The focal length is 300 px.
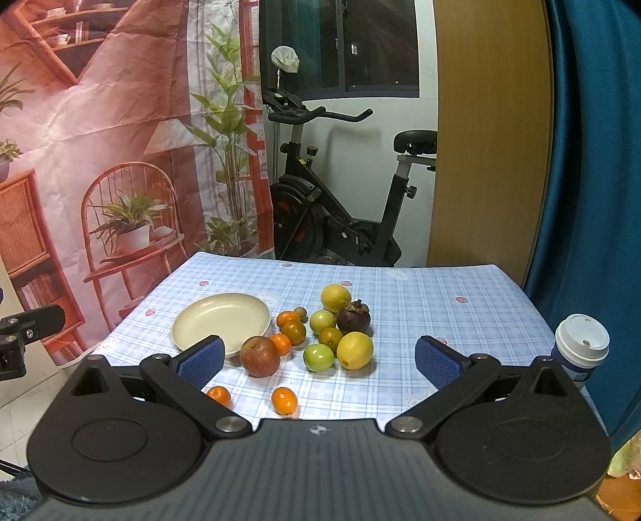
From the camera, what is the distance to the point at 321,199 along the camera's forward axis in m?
1.415

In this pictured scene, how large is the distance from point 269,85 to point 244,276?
1.398m

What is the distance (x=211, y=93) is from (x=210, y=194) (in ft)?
1.431

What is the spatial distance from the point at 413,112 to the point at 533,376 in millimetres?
1428

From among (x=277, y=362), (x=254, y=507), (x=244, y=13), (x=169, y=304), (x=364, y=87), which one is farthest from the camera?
(x=364, y=87)

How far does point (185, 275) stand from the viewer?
0.758m

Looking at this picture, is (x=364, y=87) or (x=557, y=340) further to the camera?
(x=364, y=87)

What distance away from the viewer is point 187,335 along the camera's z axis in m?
0.526

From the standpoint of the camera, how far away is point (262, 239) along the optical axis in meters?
1.487

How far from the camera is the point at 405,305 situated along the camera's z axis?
1.980 ft

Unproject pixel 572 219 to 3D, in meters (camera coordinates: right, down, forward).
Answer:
(0.594, -0.112, 0.502)

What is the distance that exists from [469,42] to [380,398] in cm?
81.8

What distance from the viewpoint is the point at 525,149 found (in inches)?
22.17

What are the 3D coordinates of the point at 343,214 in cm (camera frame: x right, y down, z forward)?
(11.9, -24.3, 135.0)

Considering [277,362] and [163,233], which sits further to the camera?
[163,233]

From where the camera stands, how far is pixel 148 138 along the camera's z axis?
887mm

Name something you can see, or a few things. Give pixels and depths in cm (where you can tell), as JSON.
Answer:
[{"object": "empty cream plate", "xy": [221, 322], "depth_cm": 56.9}, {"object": "white-lidded paper cup", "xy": [580, 345]}, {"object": "red apple", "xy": [259, 356], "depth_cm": 41.9}, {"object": "exercise bike", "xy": [341, 225]}, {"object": "blue curtain", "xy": [593, 160]}, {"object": "printed backdrop", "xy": [100, 160], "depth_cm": 76.8}]

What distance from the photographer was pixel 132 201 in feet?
3.010
